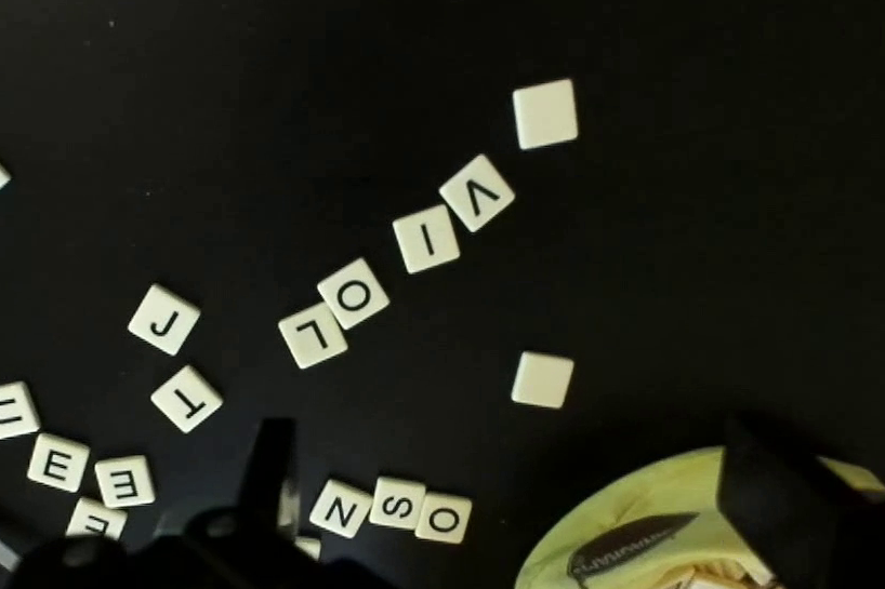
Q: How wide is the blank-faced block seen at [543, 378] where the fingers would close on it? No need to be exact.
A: 2 centimeters.
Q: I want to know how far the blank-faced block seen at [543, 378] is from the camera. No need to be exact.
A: 29 centimeters.
